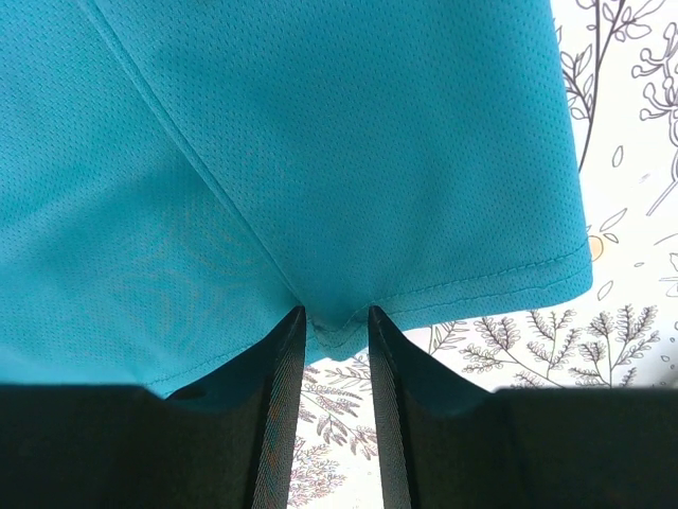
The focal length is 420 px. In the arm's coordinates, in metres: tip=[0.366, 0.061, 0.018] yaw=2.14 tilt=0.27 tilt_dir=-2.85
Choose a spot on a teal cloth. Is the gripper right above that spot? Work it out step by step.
Teal cloth: pixel (318, 138)
Spot straight below the gripper: (335, 309)
Error right in the picture ≈ -0.005 m
Error up in the picture ≈ 0.063 m
Picture right, in the arm's axes = (cos(yaw), sin(yaw)) = (cos(2.14), sin(2.14)) = (-0.539, 0.842)
Picture up, in the arm's axes = (-sin(yaw), cos(yaw)) = (-0.842, -0.539)
Move = error right × picture right + error up × picture up = -0.005 × (-0.539, 0.842) + 0.063 × (-0.842, -0.539) = (-0.050, -0.038) m
New position = tip + move = (0.366, 0.061) + (-0.050, -0.038) = (0.316, 0.023) m
Length of the move = √((-0.050)² + (-0.038)²) = 0.063 m
Lined up (within 0.02 m)? 0.063 ≥ 0.02, so no
